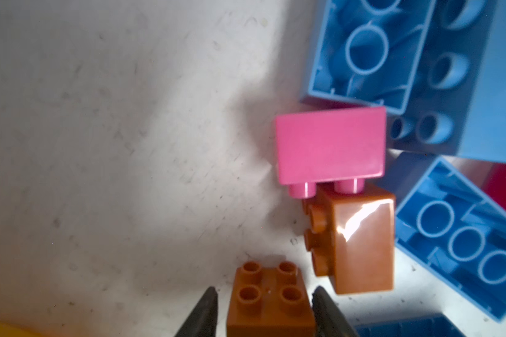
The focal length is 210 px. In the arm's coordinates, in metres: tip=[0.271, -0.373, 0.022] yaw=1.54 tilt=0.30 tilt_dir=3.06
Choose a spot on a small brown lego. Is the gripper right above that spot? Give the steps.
Small brown lego: pixel (270, 320)
Where the gripper would land: (263, 295)
Gap right in the picture ≈ 0.003 m
Gap up in the picture ≈ 0.007 m, ignoring height (the point only appears below the landing spot because of the viewpoint)
Picture right, in the arm's axes = (cos(yaw), sin(yaw)) = (cos(1.54), sin(1.54)) = (0.031, 1.000)
Picture up, in the arm's axes = (-sin(yaw), cos(yaw)) = (-1.000, 0.031)
Move = gap right × picture right + gap up × picture up = 0.003 × (0.031, 1.000) + 0.007 × (-1.000, 0.031) = (-0.007, 0.003) m
Target = tip + move = (0.271, -0.373) + (-0.007, 0.003) = (0.264, -0.370) m
Distance to move = √((-0.007)² + 0.003²) = 0.008 m
Lined up (within 0.02 m)? 0.008 < 0.02, so yes
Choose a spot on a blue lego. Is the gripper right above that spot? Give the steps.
Blue lego: pixel (458, 232)
Where the gripper would land: (263, 295)
Gap right in the picture ≈ 0.072 m
Gap up in the picture ≈ 0.035 m
Picture right, in the arm's axes = (cos(yaw), sin(yaw)) = (cos(1.54), sin(1.54)) = (0.031, 1.000)
Picture up, in the arm's axes = (-sin(yaw), cos(yaw)) = (-1.000, 0.031)
Move = gap right × picture right + gap up × picture up = 0.072 × (0.031, 1.000) + 0.035 × (-1.000, 0.031) = (-0.033, 0.073) m
Target = tip + move = (0.271, -0.373) + (-0.033, 0.073) = (0.238, -0.300) m
Distance to move = √((-0.033)² + 0.073²) = 0.080 m
Lined up (within 0.02 m)? 0.080 ≥ 0.02, so no
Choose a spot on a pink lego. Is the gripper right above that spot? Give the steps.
Pink lego: pixel (331, 144)
Where the gripper would land: (263, 295)
Gap right in the picture ≈ 0.020 m
Gap up in the picture ≈ 0.065 m
Picture right, in the arm's axes = (cos(yaw), sin(yaw)) = (cos(1.54), sin(1.54)) = (0.031, 1.000)
Picture up, in the arm's axes = (-sin(yaw), cos(yaw)) = (-1.000, 0.031)
Move = gap right × picture right + gap up × picture up = 0.020 × (0.031, 1.000) + 0.065 × (-1.000, 0.031) = (-0.064, 0.022) m
Target = tip + move = (0.271, -0.373) + (-0.064, 0.022) = (0.207, -0.351) m
Distance to move = √((-0.064)² + 0.022²) = 0.068 m
Lined up (within 0.02 m)? 0.068 ≥ 0.02, so no
